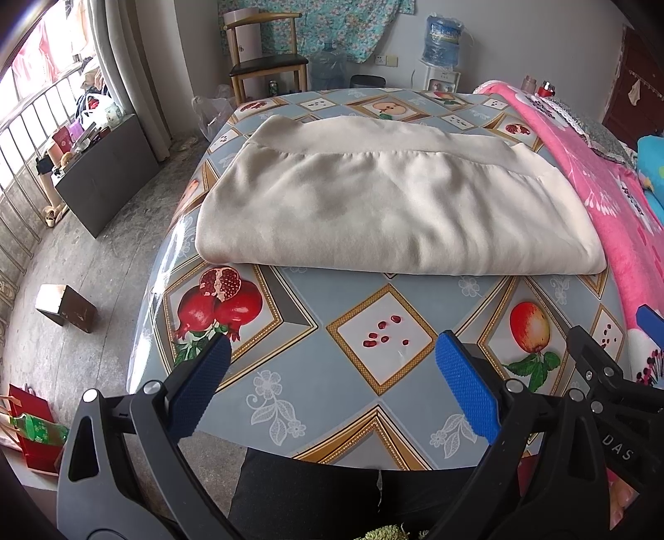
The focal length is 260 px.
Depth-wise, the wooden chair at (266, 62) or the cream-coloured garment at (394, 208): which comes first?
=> cream-coloured garment
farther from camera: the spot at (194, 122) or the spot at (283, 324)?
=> spot at (194, 122)
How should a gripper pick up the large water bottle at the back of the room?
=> Firmly, keeping it upright
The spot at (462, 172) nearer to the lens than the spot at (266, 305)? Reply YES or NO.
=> NO.
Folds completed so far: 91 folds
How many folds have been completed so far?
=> 91 folds
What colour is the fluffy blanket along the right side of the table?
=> Pink
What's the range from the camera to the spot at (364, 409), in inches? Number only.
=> 6.4
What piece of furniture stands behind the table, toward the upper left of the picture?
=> A wooden chair
